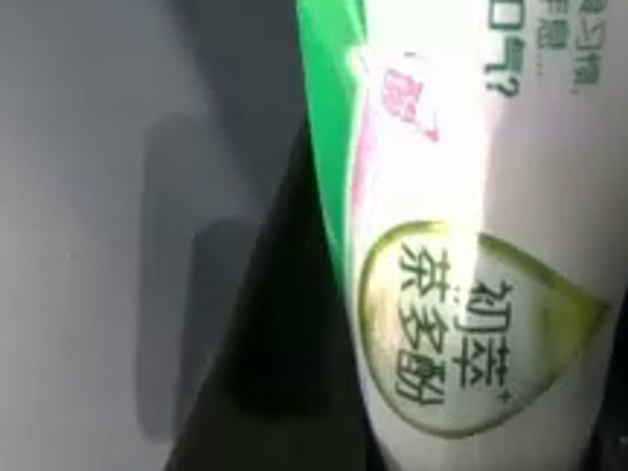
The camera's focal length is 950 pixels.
How much farther from the camera is point (132,24) than point (239,446)? In centimeters, please. Round it. Reply in plain English.
Answer: 9 centimeters farther.
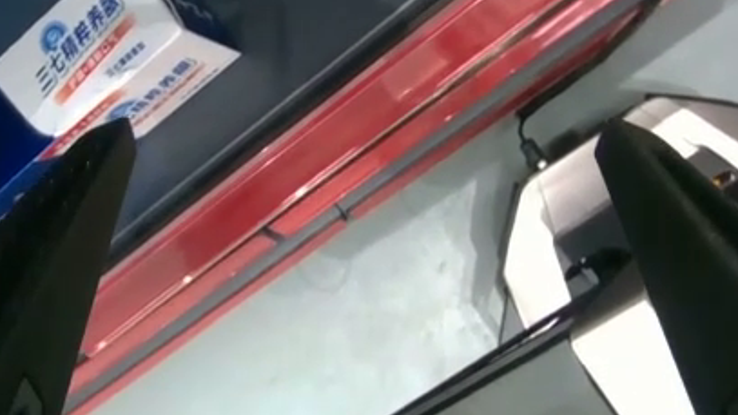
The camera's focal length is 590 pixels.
How much farther from the camera is point (472,229) than point (95,227)? In centimeters, please. Round it. Reply in plain English.
Answer: 103 centimeters farther.
